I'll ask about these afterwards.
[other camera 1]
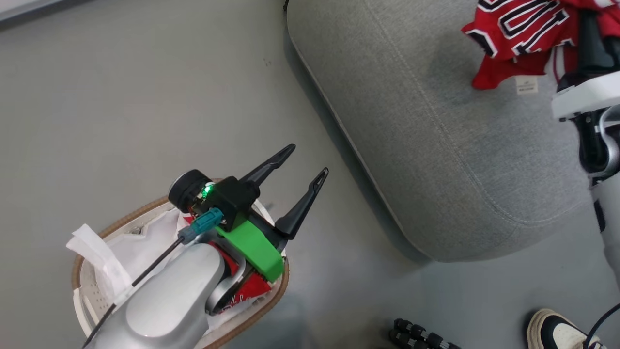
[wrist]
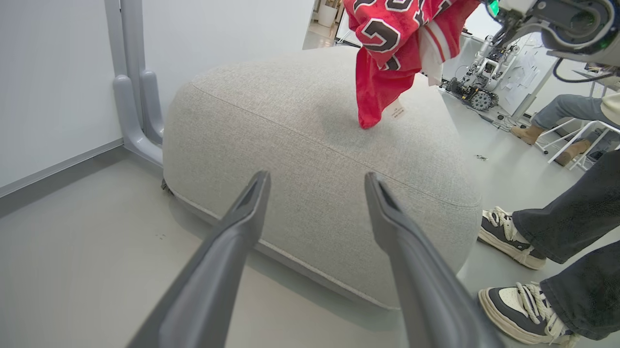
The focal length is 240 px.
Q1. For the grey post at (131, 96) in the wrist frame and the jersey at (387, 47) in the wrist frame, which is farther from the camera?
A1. the grey post

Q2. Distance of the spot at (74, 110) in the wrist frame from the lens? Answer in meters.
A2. 0.453 m

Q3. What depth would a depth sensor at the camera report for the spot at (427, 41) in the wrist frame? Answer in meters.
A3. 0.269 m

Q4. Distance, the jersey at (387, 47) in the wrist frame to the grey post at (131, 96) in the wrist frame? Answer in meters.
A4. 0.584 m

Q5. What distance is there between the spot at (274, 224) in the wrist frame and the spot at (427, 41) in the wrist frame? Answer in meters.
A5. 0.334 m

